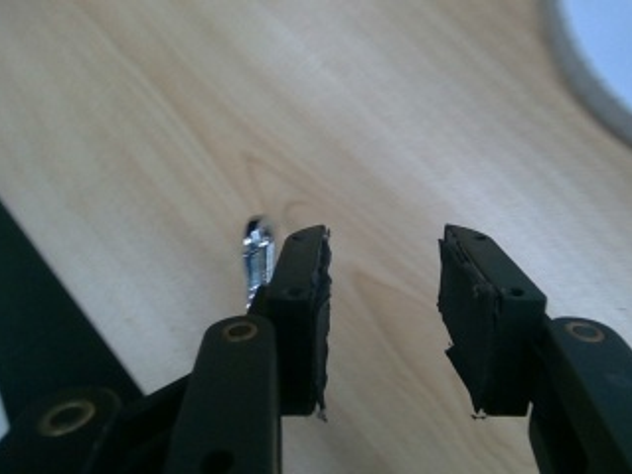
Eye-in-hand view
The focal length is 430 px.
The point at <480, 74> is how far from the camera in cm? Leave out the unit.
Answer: 18.5
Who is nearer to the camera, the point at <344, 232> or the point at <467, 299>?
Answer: point at <467, 299>
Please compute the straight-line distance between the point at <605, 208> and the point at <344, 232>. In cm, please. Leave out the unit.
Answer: 10.9
